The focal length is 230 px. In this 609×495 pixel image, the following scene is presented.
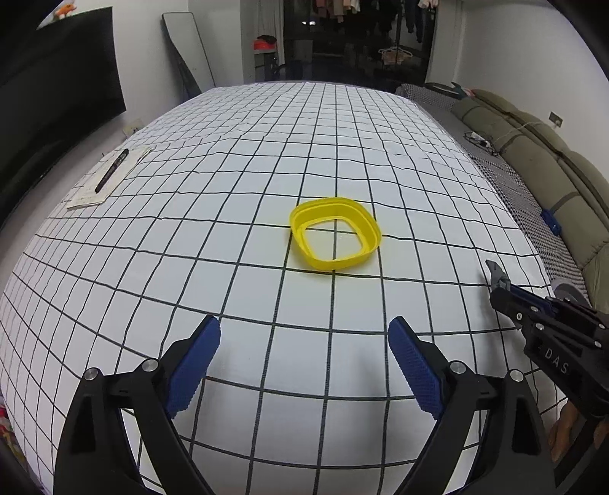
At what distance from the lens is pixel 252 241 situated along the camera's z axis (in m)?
0.203

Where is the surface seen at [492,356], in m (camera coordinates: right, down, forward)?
(0.153, 0.083, 0.131)

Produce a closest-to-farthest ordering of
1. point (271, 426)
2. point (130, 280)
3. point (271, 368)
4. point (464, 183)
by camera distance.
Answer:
point (271, 426), point (271, 368), point (130, 280), point (464, 183)

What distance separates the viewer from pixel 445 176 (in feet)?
0.971

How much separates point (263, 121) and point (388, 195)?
12.11 inches

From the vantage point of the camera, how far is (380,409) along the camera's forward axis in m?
0.117

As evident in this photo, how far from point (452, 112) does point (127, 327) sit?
308.0 centimetres

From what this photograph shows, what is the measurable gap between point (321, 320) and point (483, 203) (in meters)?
0.292

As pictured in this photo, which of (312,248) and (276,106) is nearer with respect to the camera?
(312,248)

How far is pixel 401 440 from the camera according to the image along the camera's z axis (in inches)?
4.01

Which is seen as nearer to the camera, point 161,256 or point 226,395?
point 226,395

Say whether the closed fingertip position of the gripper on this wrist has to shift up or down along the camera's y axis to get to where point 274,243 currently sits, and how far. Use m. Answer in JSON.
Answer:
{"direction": "up", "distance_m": 0.044}

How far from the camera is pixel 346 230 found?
0.214 meters

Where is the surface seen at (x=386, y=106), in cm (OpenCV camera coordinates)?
(23.5, -43.2, 54.9)

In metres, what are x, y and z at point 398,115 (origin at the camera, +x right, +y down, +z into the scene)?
(0.240, -0.357, 0.489)

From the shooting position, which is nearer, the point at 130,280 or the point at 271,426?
the point at 271,426

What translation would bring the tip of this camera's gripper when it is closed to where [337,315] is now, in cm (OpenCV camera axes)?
(2.3, 0.8, 3.0)

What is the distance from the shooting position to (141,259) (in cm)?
18.7

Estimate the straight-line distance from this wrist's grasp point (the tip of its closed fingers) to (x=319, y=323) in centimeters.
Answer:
3.0

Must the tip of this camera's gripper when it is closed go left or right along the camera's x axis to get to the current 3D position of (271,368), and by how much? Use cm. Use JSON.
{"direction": "left", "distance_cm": 2.1}

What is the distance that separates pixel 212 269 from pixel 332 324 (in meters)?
0.105

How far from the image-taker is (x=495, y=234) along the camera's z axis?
22.1cm

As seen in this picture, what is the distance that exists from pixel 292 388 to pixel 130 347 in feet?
0.418

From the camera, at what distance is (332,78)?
277.4 centimetres

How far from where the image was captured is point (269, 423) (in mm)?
112

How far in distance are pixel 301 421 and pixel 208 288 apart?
11.9 centimetres

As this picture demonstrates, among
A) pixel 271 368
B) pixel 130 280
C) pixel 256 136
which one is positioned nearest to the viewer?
pixel 271 368
